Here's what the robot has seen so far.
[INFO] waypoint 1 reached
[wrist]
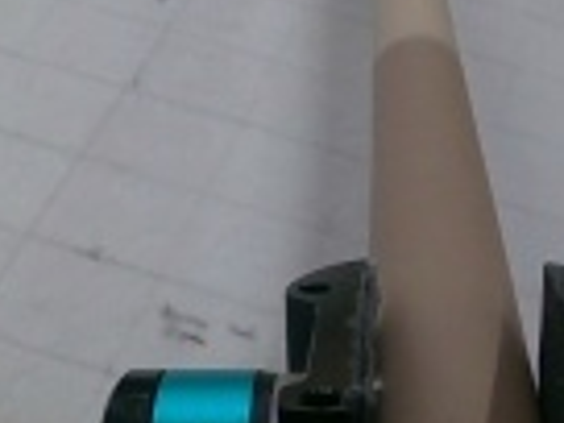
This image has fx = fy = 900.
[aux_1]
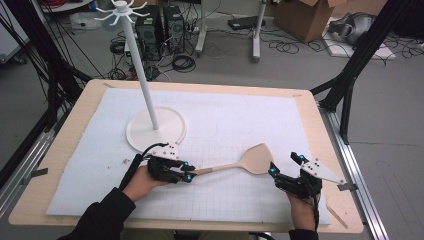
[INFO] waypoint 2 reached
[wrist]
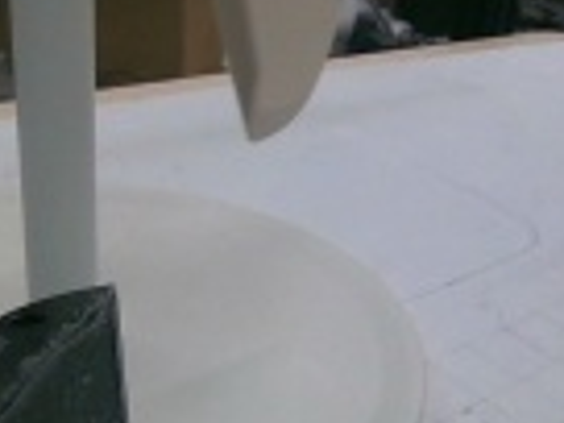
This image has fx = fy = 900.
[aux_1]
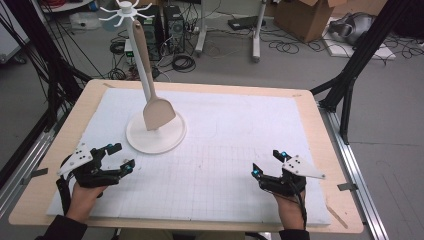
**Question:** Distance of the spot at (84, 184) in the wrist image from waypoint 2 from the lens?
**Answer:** About 24.1 centimetres.

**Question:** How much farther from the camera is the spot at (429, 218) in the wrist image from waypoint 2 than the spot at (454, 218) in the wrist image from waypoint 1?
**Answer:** 25.9 centimetres.

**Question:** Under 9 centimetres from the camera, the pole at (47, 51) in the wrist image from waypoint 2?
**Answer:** No.

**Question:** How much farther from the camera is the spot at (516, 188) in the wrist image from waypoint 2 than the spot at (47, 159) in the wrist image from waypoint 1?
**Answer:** 25.4 centimetres.

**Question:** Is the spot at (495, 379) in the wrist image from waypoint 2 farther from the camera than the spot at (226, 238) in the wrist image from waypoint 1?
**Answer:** Yes.

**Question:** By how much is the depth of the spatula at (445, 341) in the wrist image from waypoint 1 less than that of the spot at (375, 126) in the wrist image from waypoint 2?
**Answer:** 38.3 centimetres.

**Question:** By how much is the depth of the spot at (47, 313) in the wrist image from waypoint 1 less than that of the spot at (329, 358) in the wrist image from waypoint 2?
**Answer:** 11.7 centimetres.

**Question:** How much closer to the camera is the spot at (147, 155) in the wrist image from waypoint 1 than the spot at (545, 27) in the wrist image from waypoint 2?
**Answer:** 332.2 centimetres.

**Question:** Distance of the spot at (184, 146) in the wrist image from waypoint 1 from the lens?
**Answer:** About 17.3 centimetres.

